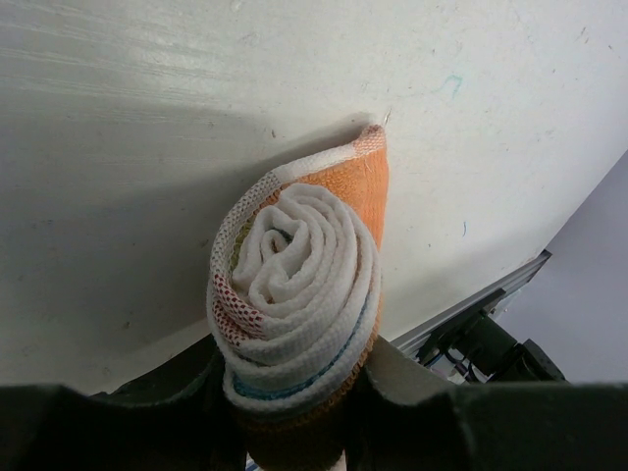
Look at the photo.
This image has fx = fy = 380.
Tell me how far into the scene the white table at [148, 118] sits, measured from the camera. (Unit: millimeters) 84 millimeters
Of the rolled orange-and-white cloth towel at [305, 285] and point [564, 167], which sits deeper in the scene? point [564, 167]
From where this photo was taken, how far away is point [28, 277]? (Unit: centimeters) 9 centimeters
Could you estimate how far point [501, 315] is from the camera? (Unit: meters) 0.79 meters
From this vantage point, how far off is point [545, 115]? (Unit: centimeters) 24 centimeters
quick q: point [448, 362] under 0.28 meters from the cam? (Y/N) N
